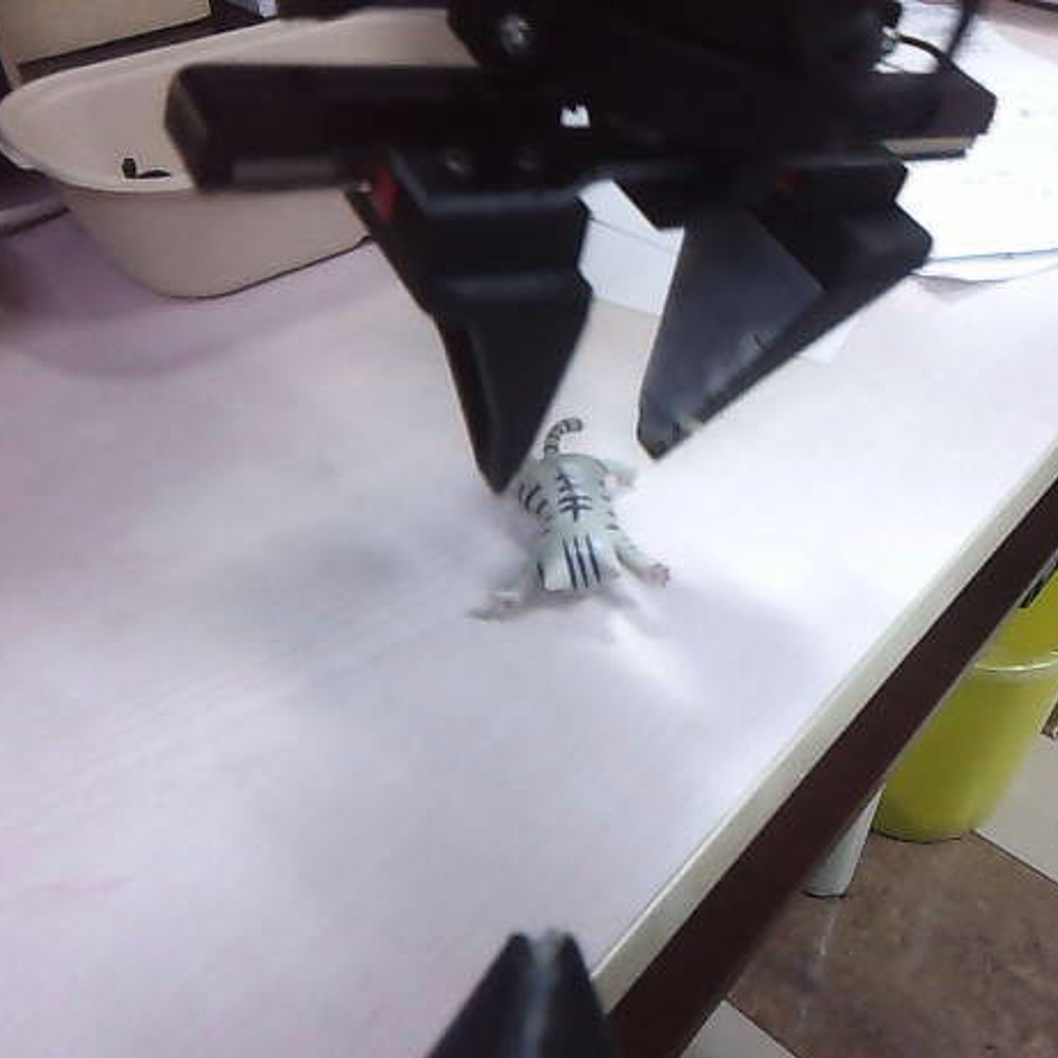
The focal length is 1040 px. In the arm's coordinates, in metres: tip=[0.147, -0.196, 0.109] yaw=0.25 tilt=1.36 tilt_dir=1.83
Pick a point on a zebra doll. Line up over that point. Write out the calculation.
Zebra doll: at (572, 524)
Spot straight below the gripper: below the picture
Gap right in the picture ≈ -0.011 m
Gap up in the picture ≈ 0.151 m
Picture right, in the arm's axes = (cos(yaw), sin(yaw)) = (cos(0.25), sin(0.25)) = (0.969, 0.247)
Picture up, in the arm's axes = (-sin(yaw), cos(yaw)) = (-0.247, 0.969)
Move = gap right × picture right + gap up × picture up = -0.011 × (0.969, 0.247) + 0.151 × (-0.247, 0.969) = (-0.048, 0.144) m
Goal = tip + move = (0.147, -0.196) + (-0.048, 0.144) = (0.099, -0.052) m
Length of the move = √((-0.048)² + 0.144²) = 0.152 m
Lined up before moving (within 0.02 m)? 0.152 ≥ 0.02, so no
